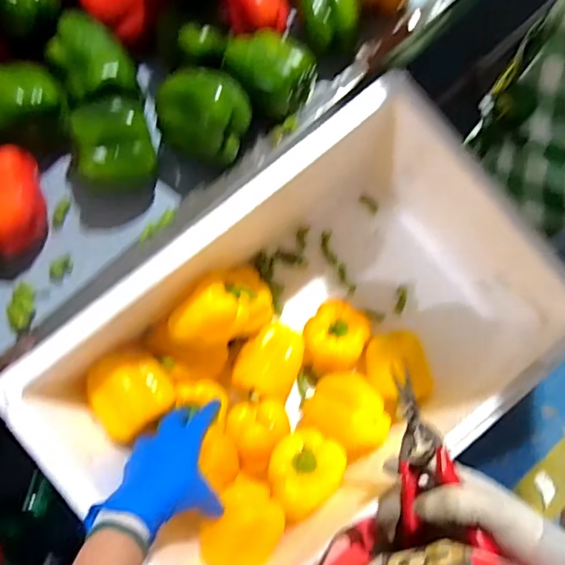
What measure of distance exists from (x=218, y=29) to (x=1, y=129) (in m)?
0.240

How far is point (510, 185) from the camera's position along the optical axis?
627 millimetres

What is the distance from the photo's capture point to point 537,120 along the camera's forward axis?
21.75 inches

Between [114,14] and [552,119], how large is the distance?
479mm

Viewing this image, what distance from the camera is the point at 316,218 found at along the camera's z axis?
2.460 feet

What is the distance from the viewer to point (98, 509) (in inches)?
17.78

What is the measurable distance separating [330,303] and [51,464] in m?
0.368

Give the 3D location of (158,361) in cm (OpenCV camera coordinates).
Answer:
(-15.1, 9.8, 63.1)

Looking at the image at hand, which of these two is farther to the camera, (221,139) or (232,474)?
(232,474)

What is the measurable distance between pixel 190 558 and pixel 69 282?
0.333 metres

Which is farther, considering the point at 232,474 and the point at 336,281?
the point at 336,281

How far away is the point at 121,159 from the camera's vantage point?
0.526 metres

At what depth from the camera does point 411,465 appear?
42.8cm

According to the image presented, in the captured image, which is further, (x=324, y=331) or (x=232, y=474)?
(x=324, y=331)

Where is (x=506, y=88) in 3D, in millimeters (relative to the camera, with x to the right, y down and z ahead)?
(287, -248, 629)

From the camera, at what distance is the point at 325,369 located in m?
0.675

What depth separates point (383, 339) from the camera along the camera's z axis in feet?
2.148

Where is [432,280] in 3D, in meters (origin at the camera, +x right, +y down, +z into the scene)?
(0.218, -0.003, 0.714)

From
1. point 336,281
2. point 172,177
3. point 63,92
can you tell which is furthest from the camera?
point 336,281

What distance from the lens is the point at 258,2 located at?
0.550m

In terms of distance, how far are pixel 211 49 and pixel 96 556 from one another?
487 millimetres

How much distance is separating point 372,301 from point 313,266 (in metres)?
0.102

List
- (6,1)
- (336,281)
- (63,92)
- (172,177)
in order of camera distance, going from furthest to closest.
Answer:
(336,281) > (172,177) > (63,92) > (6,1)
